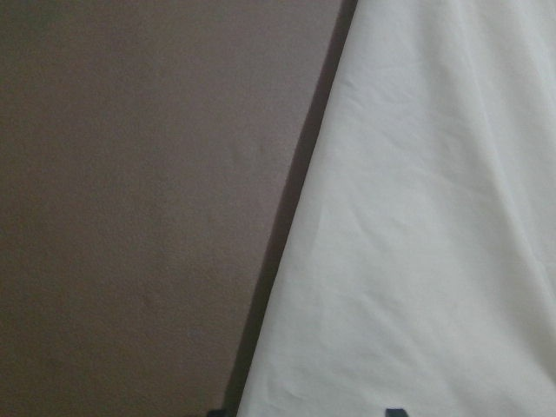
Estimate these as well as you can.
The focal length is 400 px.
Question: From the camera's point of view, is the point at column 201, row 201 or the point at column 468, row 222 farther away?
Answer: The point at column 468, row 222

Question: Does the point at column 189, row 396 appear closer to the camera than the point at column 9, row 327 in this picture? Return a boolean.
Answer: False

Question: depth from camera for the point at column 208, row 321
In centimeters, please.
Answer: 15.6 centimetres

